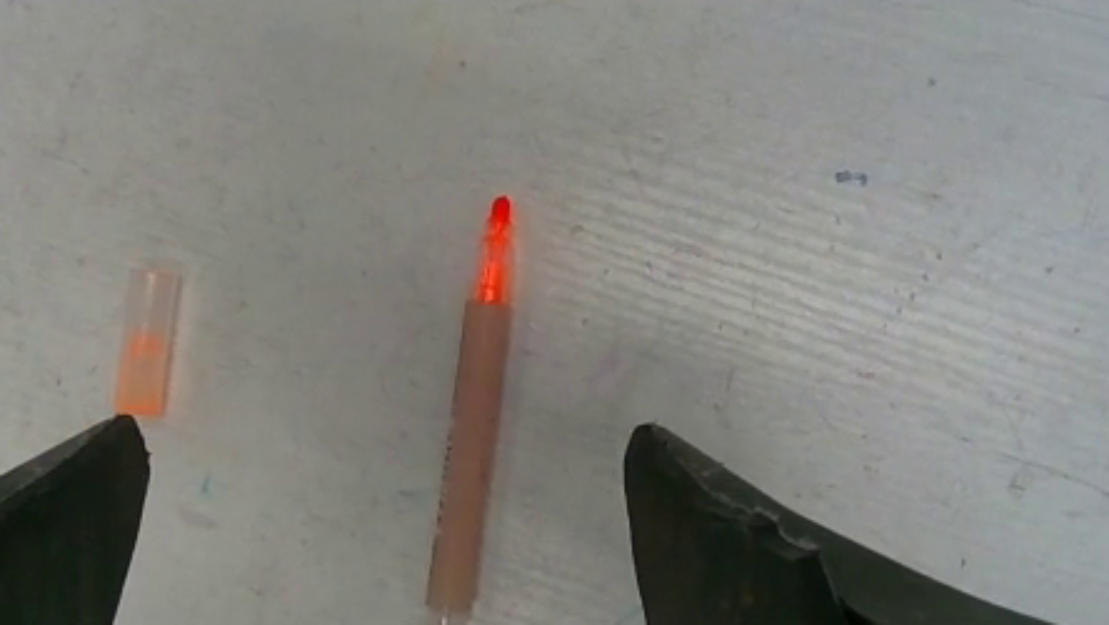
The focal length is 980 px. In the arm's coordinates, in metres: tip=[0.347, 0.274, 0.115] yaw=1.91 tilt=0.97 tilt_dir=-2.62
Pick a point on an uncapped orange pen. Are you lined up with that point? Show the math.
Uncapped orange pen: pixel (465, 451)
Where the gripper would land, going straight down: (491, 431)
Offset right in the image ~ -0.006 m
Offset up in the image ~ -0.005 m
Image right, in the arm's axes = (cos(yaw), sin(yaw)) = (cos(1.91), sin(1.91)) = (-0.333, 0.943)
Image up, in the arm's axes = (-sin(yaw), cos(yaw)) = (-0.943, -0.333)
Move = offset right * image right + offset up * image up = -0.006 * (-0.333, 0.943) + (-0.005) * (-0.943, -0.333) = (0.007, -0.004) m
Goal = tip + move = (0.347, 0.274) + (0.007, -0.004) = (0.354, 0.270) m
Length of the move = sqrt(0.007**2 + (-0.004)**2) = 0.008 m
Lined up (within 0.02 m)? 0.008 < 0.02, so yes
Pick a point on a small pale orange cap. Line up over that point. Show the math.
Small pale orange cap: pixel (146, 343)
Where the gripper would land, going straight down: (491, 431)
Offset right in the image ~ -0.095 m
Offset up in the image ~ 0.022 m
Image right, in the arm's axes = (cos(yaw), sin(yaw)) = (cos(1.91), sin(1.91)) = (-0.333, 0.943)
Image up, in the arm's axes = (-sin(yaw), cos(yaw)) = (-0.943, -0.333)
Move = offset right * image right + offset up * image up = -0.095 * (-0.333, 0.943) + 0.022 * (-0.943, -0.333) = (0.011, -0.097) m
Goal = tip + move = (0.347, 0.274) + (0.011, -0.097) = (0.358, 0.177) m
Length of the move = sqrt(0.011**2 + (-0.097)**2) = 0.098 m
Lined up to begin with (within 0.02 m)? 0.098 >= 0.02, so no
